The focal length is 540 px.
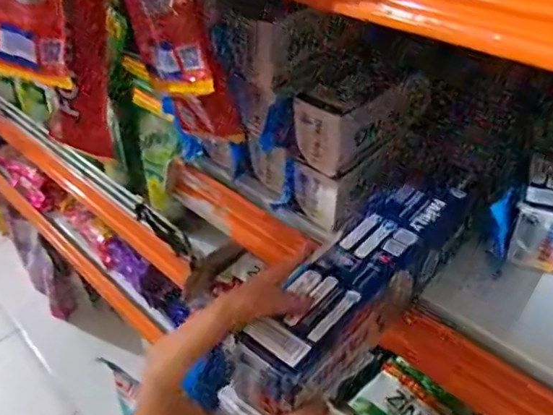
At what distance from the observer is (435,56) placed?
0.34m

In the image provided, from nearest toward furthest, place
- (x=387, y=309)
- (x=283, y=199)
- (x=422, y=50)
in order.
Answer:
(x=387, y=309)
(x=422, y=50)
(x=283, y=199)

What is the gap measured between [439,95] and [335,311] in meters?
0.16

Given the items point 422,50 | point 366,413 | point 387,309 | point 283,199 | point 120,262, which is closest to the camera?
point 387,309

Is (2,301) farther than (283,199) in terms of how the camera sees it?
Yes

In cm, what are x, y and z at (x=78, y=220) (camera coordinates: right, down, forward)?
(-33.2, 2.1, 88.7)

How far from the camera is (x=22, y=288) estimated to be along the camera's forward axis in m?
1.51

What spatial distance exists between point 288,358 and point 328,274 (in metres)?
0.05

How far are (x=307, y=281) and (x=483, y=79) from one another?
0.572 ft

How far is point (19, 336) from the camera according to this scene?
133.0 cm

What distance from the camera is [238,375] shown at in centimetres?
24.6

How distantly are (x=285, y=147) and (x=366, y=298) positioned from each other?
0.13 m

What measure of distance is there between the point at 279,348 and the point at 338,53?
7.08 inches

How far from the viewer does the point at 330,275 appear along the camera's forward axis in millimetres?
279

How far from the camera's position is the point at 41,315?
156.6cm

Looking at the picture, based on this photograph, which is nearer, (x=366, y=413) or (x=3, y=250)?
(x=366, y=413)

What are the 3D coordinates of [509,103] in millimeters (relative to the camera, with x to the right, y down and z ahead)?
(142, -64, 342)

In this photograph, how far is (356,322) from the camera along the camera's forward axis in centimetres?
26.9

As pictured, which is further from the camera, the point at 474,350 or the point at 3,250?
the point at 3,250

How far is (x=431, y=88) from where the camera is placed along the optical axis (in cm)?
34.4

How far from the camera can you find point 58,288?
111.0 cm

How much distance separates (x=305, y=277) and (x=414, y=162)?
0.12m

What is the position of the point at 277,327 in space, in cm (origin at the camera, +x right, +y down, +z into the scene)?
(0.0, 5.6, 25.2)
